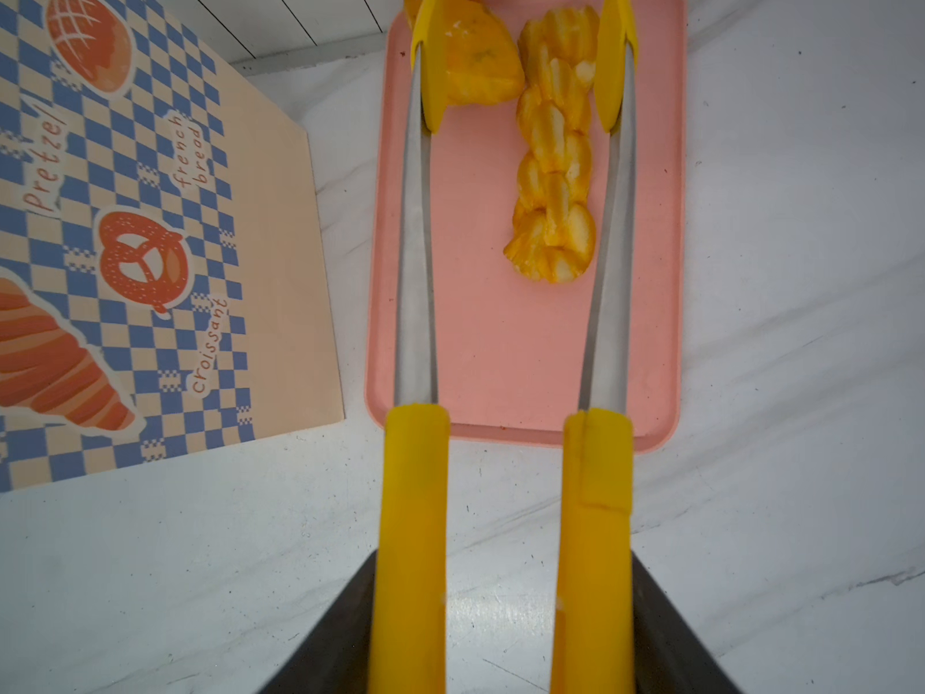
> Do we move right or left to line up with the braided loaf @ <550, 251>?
right
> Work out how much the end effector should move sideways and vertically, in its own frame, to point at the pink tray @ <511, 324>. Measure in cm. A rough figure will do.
right: 1, down: 5
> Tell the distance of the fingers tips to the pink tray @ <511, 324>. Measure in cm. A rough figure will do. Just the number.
26
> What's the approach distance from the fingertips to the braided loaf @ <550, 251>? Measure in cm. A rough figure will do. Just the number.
25
